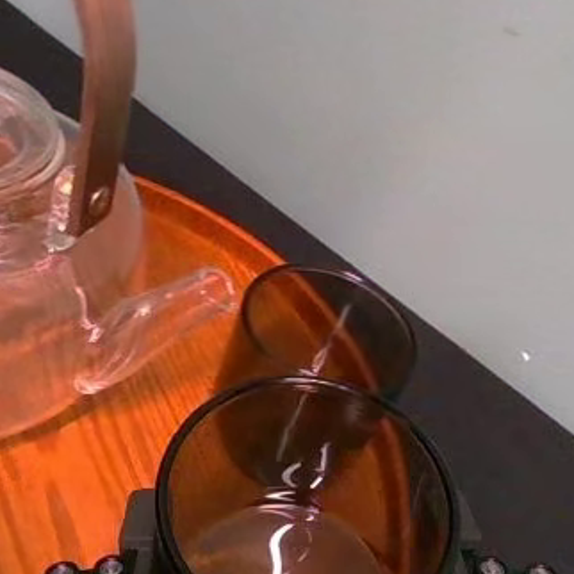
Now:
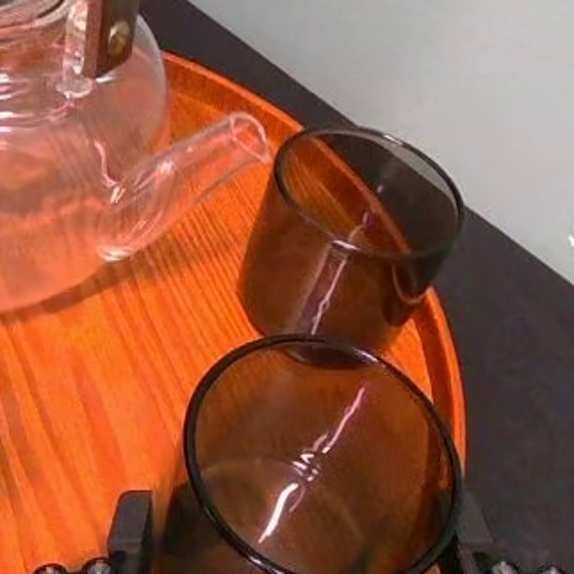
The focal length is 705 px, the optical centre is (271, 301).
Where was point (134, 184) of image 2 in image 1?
[112, 326]
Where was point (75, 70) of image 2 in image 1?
[60, 227]
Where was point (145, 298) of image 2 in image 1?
[120, 425]
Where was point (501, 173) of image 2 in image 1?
[457, 292]
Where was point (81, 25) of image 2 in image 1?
[66, 190]
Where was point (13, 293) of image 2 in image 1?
out of view
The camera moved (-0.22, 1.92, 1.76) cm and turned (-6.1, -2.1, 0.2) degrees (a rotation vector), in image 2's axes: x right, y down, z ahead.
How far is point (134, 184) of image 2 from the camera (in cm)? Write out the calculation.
Match in image 1: (112, 326)
Lens distortion: small
Without the rotation = (112, 326) rotated by (6.1, 2.1, -0.2) degrees = (139, 251)
Parallax in y = 251 - 184 = 67 px
Pixels from centre = 251 - 301 = -50 px
Depth = (focal length * move down - pixels from centre * move ahead) / parallax = (705 * 1.92 - (-50) * 1.76) / 67 = (1353.6 - (-88)) / 67 = 1441.6 / 67 = 21.5 cm
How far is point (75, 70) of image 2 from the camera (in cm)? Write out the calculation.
Match in image 1: (60, 227)
Lens distortion: small
Without the rotation = (60, 227) rotated by (6.1, 2.1, -0.2) degrees = (84, 152)
Parallax in y = 152 - 70 = 82 px
Pixels from centre = 152 - 301 = -149 px
Depth = (focal length * move down - pixels from centre * move ahead) / parallax = (705 * 1.92 - (-149) * 1.76) / 82 = (1353.6 - (-262.24)) / 82 = 1615.84 / 82 = 19.7 cm
